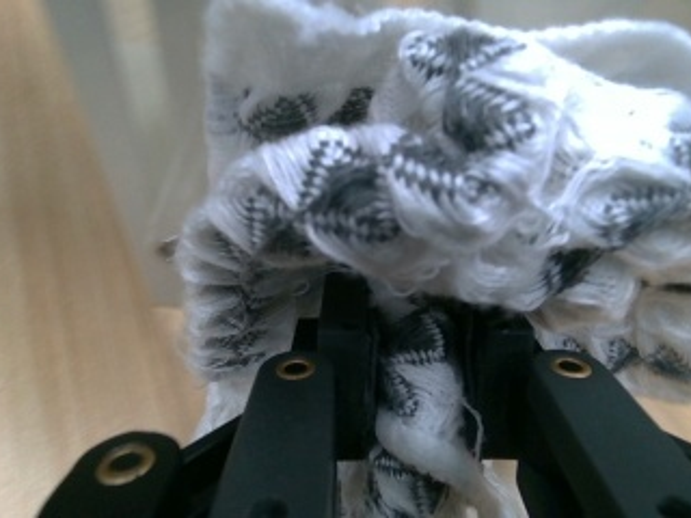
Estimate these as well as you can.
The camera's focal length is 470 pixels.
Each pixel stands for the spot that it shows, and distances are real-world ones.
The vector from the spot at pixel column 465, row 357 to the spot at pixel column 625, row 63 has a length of 5.2cm.
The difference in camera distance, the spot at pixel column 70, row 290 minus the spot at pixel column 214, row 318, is 6.2cm.
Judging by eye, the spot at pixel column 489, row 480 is 7.9cm from the camera.
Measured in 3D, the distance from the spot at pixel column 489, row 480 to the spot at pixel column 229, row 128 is 7.2cm.
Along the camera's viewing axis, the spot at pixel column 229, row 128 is 7.3cm out.
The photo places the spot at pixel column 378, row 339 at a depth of 8.2cm.
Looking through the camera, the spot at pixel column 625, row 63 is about 6.7cm away.
